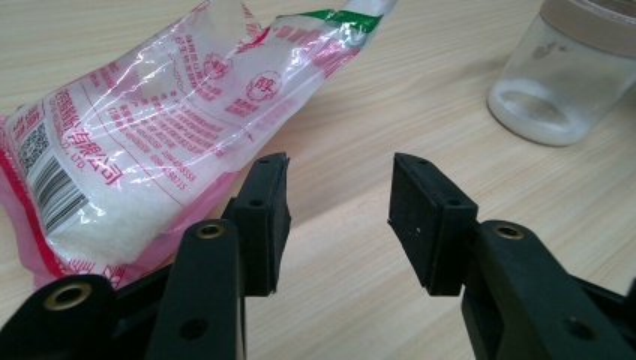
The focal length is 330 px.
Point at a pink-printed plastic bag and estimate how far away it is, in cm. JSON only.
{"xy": [126, 150], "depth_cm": 14.4}
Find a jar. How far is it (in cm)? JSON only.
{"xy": [569, 75], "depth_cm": 21.5}
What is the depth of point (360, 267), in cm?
17.0
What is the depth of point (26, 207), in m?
0.145
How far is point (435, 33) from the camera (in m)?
0.355
